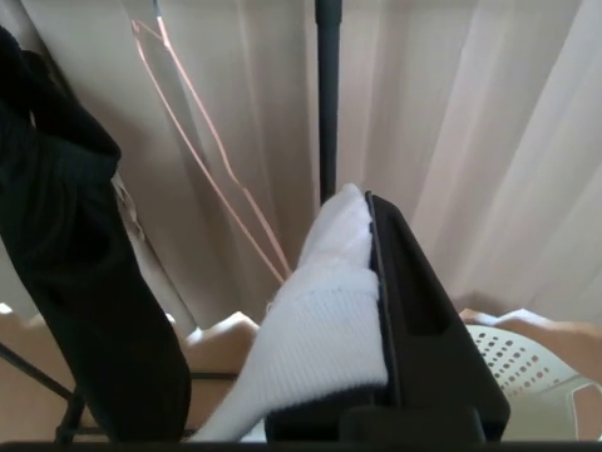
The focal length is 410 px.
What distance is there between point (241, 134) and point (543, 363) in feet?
3.006

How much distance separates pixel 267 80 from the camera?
0.703 metres

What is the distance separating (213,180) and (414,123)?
420mm

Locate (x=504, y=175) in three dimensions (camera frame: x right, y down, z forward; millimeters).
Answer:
(429, -107, 824)

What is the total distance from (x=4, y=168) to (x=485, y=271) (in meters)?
1.091

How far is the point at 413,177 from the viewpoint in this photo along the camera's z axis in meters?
0.867

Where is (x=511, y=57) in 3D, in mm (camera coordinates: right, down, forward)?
(342, -275, 634)

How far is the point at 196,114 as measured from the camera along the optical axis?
29.23 inches

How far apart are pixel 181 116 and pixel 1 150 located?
379mm

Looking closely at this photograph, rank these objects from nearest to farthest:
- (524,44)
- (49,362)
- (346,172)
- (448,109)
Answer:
1. (524,44)
2. (448,109)
3. (346,172)
4. (49,362)

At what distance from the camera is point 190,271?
118.2cm

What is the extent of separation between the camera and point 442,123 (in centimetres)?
75.4

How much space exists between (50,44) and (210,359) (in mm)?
1016

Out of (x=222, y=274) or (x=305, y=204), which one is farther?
(x=222, y=274)

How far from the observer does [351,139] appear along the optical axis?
0.807 m

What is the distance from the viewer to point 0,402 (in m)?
1.289

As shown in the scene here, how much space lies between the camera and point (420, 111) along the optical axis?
0.741m

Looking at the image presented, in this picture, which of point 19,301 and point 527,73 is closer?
point 527,73

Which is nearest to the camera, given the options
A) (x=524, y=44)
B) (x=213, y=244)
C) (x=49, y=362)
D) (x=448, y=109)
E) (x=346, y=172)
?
(x=524, y=44)

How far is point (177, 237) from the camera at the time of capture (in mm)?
1066

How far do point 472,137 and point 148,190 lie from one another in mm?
692

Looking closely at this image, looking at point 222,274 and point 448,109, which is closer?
point 448,109

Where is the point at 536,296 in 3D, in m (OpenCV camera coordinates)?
(0.725, 0.218, 1.196)
